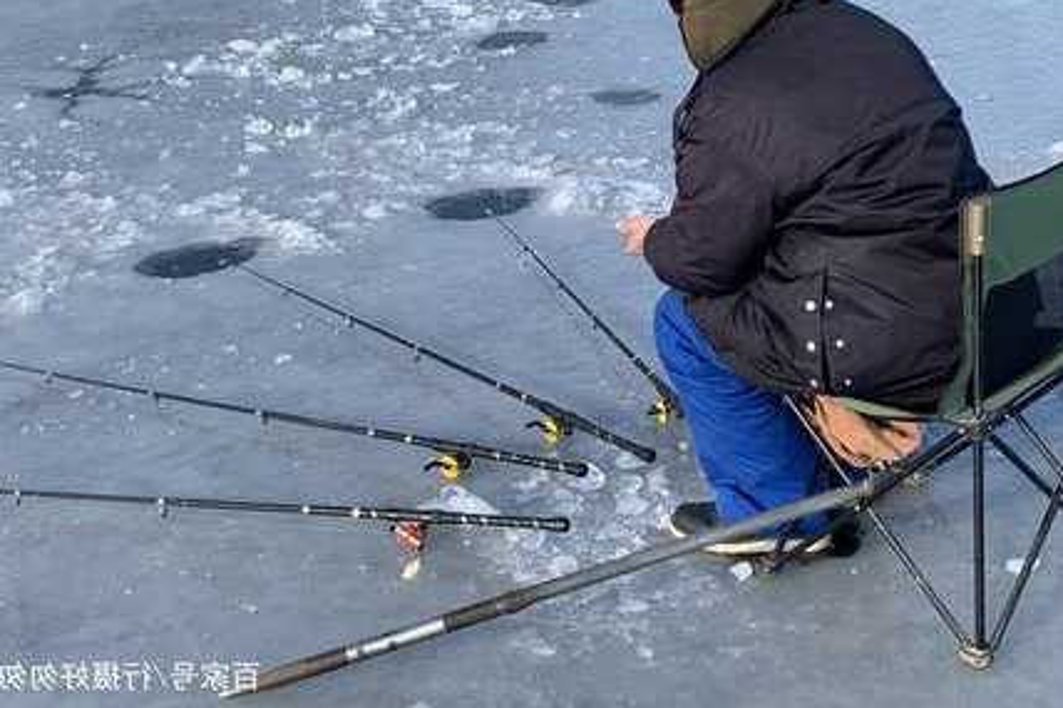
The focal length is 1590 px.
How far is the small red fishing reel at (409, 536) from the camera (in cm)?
318.8
